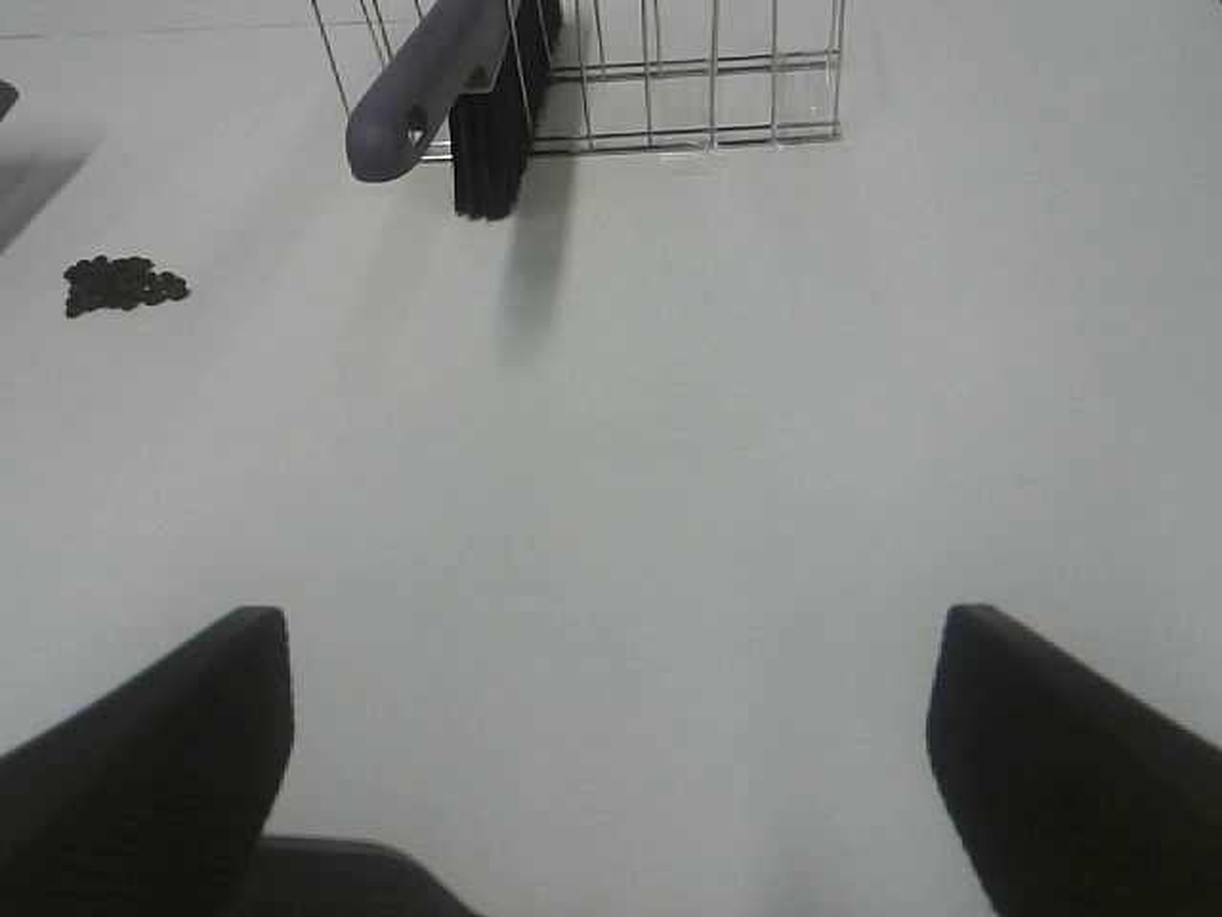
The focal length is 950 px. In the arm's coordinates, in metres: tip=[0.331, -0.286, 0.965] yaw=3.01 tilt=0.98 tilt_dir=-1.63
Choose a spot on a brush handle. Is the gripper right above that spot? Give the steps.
Brush handle: pixel (432, 86)
Where the gripper would land: below the picture
Error right in the picture ≈ -0.087 m
Error up in the picture ≈ 0.316 m
Picture right, in the arm's axes = (cos(yaw), sin(yaw)) = (cos(3.01), sin(3.01)) = (-0.991, 0.131)
Picture up, in the arm's axes = (-sin(yaw), cos(yaw)) = (-0.131, -0.991)
Move = error right × picture right + error up × picture up = -0.087 × (-0.991, 0.131) + 0.316 × (-0.131, -0.991) = (0.045, -0.325) m
Goal = tip + move = (0.331, -0.286) + (0.045, -0.325) = (0.376, -0.611) m
Length of the move = √(0.045² + (-0.325)²) = 0.328 m
Lined up (within 0.02 m)? 0.328 ≥ 0.02, so no
